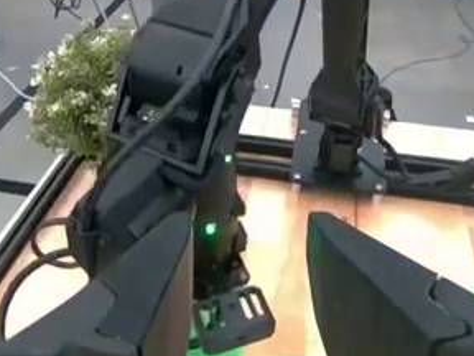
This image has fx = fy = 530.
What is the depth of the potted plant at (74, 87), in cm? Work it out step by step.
Actual span ≈ 15.1 cm
Opposite edges: (61, 151), (88, 27)
Span in the image = sqrt((88 - 61)^2 + (151 - 27)^2) = 127 px
Distance = focal length * actual span / span in the image = 530 * 15.1 / 127 = 63.0 cm
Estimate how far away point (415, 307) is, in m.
0.066
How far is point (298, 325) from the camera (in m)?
0.556
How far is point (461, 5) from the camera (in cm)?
365.1
